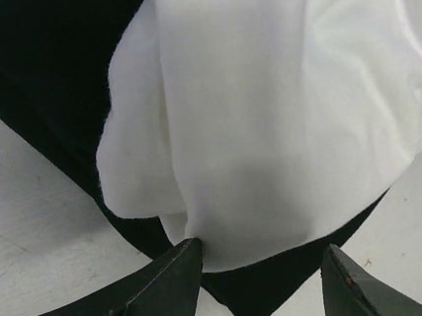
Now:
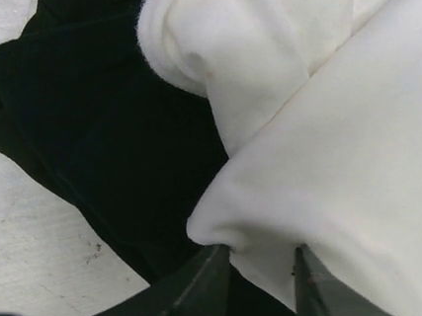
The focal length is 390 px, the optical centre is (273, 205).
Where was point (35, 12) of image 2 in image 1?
out of view
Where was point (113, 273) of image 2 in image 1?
[17, 169]
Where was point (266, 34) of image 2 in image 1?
out of view
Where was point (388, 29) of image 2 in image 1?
out of view
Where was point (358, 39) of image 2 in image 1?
out of view
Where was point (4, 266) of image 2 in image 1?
out of view
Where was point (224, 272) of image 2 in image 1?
on the gripper
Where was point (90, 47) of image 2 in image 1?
out of view
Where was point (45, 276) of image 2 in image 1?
out of view
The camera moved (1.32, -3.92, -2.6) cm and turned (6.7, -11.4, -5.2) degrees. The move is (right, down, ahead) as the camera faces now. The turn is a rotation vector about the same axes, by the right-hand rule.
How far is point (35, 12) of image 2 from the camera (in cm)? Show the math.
Same point in image 1: out of view, so can't triangulate
Depth by eye: about 16.8 cm
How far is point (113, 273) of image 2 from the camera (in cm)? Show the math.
Same point in image 1: (17, 169)
Lens distortion: too large to triangulate
Depth by eye: about 20.7 cm
